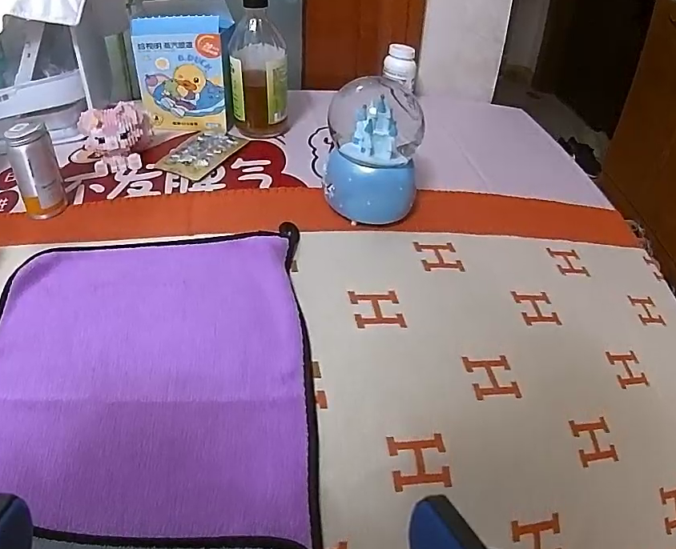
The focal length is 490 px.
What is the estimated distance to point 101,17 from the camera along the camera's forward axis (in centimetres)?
57.5

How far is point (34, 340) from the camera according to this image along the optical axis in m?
0.369

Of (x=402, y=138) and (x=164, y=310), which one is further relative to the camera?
(x=402, y=138)

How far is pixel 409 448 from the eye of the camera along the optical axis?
353mm

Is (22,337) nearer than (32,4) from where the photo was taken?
Yes

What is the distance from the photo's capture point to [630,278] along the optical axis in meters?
0.550

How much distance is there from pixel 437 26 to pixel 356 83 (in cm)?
38.9

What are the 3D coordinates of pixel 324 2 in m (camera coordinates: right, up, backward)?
(0.004, 0.441, -0.708)

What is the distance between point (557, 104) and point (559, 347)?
310.7cm

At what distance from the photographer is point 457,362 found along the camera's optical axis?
1.370 feet

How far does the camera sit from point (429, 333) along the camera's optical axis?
1.431ft

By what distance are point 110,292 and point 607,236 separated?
615 millimetres

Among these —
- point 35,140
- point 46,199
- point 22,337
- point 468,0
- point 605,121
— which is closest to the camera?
point 22,337

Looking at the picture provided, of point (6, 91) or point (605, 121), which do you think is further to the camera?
point (605, 121)

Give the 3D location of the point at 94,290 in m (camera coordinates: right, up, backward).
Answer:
(-0.225, -0.011, -0.417)

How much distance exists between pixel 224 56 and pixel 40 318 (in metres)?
0.400

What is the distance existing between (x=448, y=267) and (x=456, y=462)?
0.696 feet

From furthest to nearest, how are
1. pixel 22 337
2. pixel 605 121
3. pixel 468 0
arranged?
pixel 605 121, pixel 468 0, pixel 22 337

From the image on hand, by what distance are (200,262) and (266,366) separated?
0.440 feet

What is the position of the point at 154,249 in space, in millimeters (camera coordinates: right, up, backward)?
(-180, 28, -463)

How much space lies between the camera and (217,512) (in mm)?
294

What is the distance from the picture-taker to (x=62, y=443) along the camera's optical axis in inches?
12.13

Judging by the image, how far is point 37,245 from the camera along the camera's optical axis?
1.517 ft
